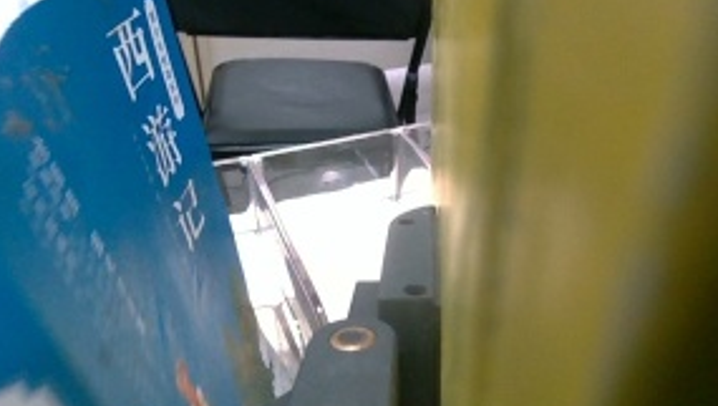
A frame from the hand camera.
(1) Can you tell how far the spot at column 144, row 298 is from the camera? Round it.
Solution: Roughly 16 cm
(2) What distance separates the spot at column 102, row 129 from the spot at column 8, row 59? Round it.
Solution: Roughly 4 cm
(3) please estimate depth for the blue book seen at column 69, row 243
Round it. If something is missing from the image, reply None.
Solution: Roughly 12 cm
